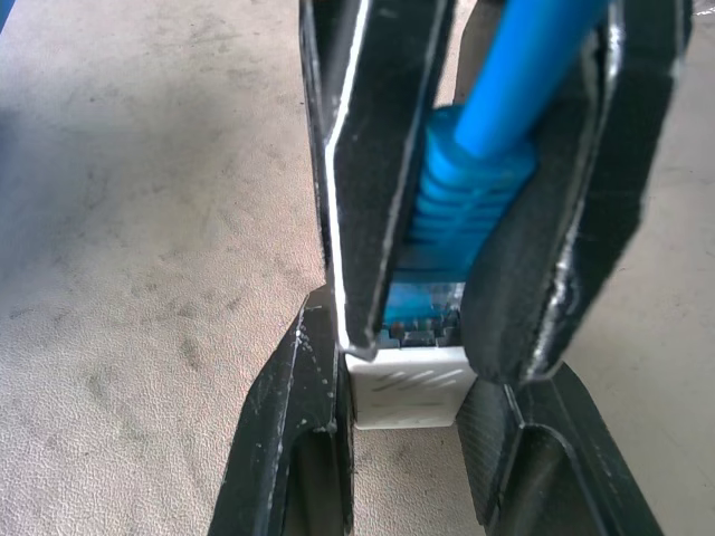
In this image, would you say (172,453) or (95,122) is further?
(95,122)

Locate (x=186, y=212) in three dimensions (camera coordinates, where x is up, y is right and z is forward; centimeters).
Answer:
(1.6, -4.7, 12.1)

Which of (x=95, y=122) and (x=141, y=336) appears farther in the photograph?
(x=95, y=122)

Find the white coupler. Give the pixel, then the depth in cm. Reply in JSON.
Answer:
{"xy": [408, 391], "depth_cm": 7.9}

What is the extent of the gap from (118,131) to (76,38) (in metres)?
0.059

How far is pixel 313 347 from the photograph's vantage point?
3.02 inches

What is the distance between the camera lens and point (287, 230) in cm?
11.8

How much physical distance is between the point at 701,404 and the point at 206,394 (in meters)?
0.103

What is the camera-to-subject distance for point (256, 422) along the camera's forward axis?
0.068m

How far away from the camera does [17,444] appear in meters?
0.090

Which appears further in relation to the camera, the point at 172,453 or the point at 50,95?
the point at 50,95

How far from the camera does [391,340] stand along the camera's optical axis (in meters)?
0.071

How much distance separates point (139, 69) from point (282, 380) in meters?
0.137

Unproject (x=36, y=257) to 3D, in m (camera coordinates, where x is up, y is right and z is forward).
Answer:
(0.003, -0.084, 0.113)

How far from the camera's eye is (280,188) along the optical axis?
126 millimetres

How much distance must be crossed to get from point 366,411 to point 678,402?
65mm

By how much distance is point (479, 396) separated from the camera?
0.076 meters

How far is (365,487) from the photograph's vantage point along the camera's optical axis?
2.97 inches
